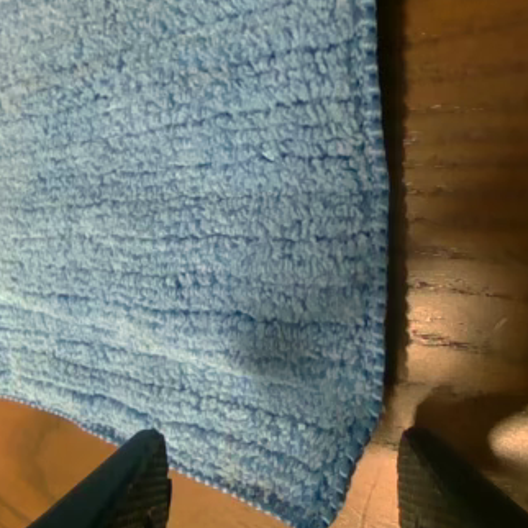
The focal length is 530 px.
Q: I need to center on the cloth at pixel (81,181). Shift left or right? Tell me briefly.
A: Should be left.
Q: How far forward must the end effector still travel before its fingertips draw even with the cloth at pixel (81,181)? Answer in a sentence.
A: The cloth at pixel (81,181) is 1.9 in ahead.
